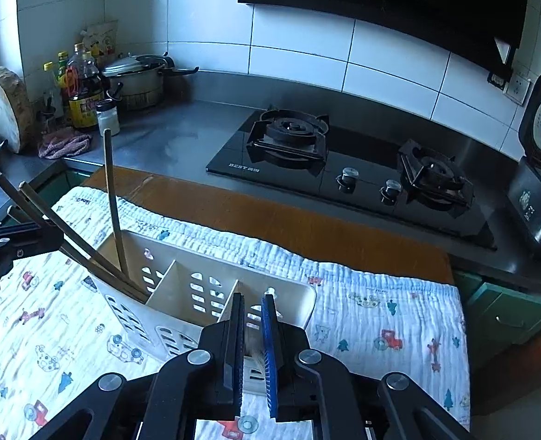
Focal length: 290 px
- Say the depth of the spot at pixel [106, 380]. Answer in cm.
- 5.7 cm.
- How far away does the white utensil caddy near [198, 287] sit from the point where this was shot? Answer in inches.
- 10.4 in.
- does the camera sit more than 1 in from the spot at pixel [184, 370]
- Yes.
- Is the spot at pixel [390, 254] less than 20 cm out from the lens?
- No.
